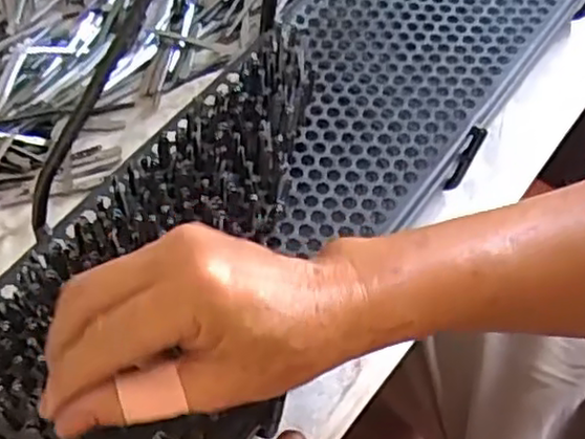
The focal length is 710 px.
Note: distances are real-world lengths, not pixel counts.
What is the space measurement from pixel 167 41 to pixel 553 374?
0.352 metres

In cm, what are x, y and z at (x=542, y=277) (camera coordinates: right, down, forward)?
(10.5, 2.6, 31.3)

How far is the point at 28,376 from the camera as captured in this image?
0.313 meters

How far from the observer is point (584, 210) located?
0.329 metres

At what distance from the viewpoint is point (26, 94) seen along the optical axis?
0.488 meters

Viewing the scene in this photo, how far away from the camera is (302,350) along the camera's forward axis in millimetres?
270

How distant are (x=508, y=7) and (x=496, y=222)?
9.38 inches

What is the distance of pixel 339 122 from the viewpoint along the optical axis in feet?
1.428

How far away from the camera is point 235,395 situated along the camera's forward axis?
0.266 meters

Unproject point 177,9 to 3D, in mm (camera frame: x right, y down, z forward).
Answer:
(-90, -159, 562)

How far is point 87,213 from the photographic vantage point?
0.377 meters

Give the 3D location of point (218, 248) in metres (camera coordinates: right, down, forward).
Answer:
(-0.028, 0.011, 0.264)

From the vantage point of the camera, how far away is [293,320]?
0.870 ft

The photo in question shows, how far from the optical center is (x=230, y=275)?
255 mm

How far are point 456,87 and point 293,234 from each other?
0.152 m
